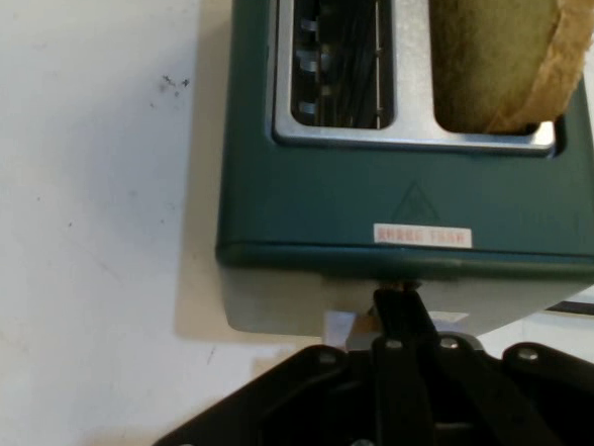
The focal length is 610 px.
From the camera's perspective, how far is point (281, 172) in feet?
0.651

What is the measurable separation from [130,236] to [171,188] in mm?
37

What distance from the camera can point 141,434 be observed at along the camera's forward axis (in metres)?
0.321

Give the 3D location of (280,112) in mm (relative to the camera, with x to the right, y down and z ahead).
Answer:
(-6, -37, 203)

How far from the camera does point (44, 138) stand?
371mm

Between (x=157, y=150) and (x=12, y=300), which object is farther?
(x=157, y=150)

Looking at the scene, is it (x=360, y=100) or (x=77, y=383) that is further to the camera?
(x=77, y=383)

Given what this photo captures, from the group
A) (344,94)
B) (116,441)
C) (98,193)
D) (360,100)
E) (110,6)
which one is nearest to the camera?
(360,100)

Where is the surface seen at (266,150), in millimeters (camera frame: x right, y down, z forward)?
(-10, -24, 201)

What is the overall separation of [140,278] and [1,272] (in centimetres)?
7.8

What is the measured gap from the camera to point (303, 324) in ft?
0.947

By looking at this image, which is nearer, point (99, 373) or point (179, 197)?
point (99, 373)

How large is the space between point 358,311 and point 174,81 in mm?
210

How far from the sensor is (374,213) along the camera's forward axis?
0.638 feet

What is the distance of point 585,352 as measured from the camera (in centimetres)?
34.6

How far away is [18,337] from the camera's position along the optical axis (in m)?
0.334

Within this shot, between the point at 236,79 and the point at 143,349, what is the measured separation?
0.595 feet

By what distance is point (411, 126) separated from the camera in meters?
0.203

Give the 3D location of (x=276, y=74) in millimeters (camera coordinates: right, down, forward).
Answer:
(-7, -51, 210)

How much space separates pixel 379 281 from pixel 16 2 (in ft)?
1.083

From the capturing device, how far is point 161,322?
33.9cm

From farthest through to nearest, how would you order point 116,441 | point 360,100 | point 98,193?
point 98,193, point 116,441, point 360,100

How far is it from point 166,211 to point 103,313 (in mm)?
67
